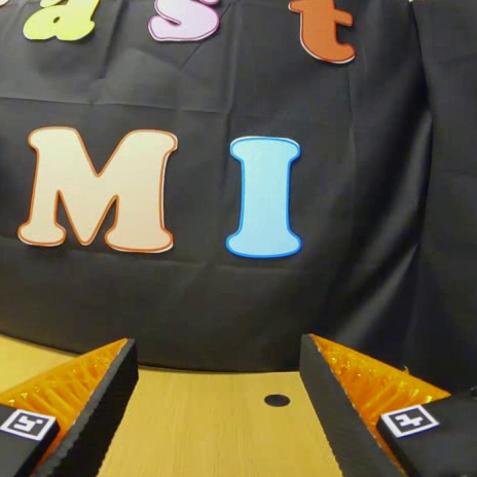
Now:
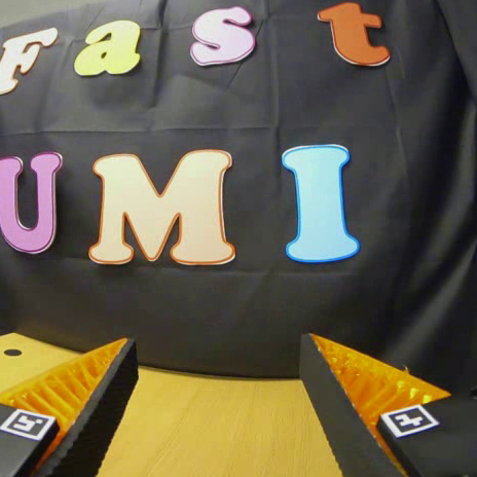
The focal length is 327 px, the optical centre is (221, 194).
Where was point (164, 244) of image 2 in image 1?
[99, 227]
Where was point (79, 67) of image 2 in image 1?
[28, 30]
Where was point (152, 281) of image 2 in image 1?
[84, 265]
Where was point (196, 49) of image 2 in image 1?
[156, 24]
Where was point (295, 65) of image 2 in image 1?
[257, 52]
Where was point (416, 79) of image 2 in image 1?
[378, 82]
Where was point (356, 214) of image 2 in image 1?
[300, 211]
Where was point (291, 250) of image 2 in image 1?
[231, 243]
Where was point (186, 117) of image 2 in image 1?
[134, 93]
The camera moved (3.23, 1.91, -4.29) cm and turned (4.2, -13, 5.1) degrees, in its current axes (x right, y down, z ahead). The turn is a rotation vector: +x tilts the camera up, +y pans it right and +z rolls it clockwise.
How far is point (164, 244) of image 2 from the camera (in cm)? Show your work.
Match in image 1: (99, 227)
Lens distortion: too large to triangulate
Depth by eye: about 76.7 cm
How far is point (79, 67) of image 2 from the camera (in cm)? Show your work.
Match in image 1: (28, 30)
Lens distortion: too large to triangulate
Depth by eye: about 90.6 cm
